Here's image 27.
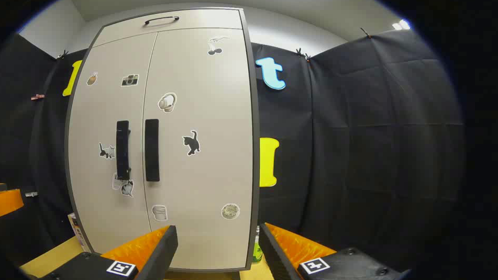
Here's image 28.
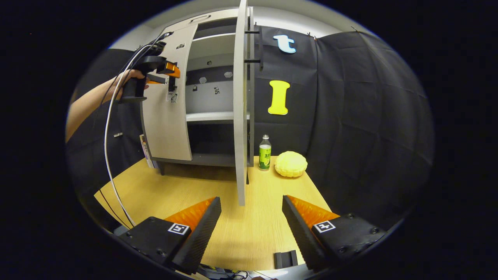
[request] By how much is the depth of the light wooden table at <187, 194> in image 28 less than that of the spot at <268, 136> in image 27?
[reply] 59.4 cm.
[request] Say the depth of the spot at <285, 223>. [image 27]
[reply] 98.6 cm.
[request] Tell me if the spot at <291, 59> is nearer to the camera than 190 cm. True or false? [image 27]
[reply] True.
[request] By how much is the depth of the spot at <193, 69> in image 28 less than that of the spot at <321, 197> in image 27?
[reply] 29.2 cm.
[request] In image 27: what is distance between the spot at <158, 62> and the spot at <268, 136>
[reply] 80.1 cm.
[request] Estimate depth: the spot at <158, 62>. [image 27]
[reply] 33.6 cm.
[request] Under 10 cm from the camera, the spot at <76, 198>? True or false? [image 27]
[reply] False.
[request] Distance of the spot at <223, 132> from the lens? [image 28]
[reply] 73.0 cm.
